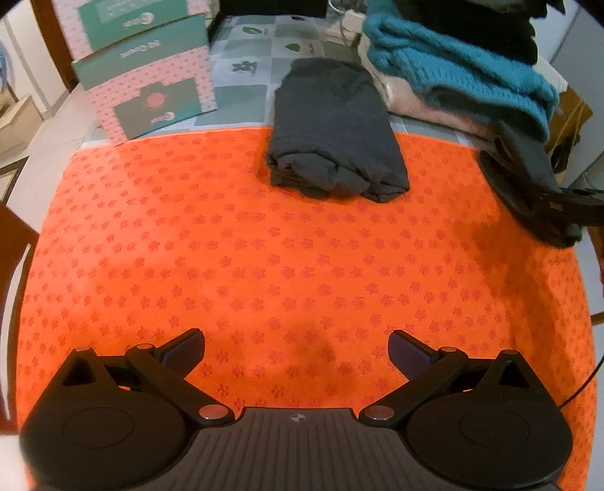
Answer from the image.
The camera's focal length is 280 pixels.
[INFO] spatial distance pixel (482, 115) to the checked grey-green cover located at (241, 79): 15.0 inches
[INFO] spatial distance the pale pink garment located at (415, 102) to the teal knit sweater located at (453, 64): 3.3 inches
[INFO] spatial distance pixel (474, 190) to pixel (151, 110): 17.5 inches
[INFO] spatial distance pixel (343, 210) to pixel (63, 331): 13.0 inches
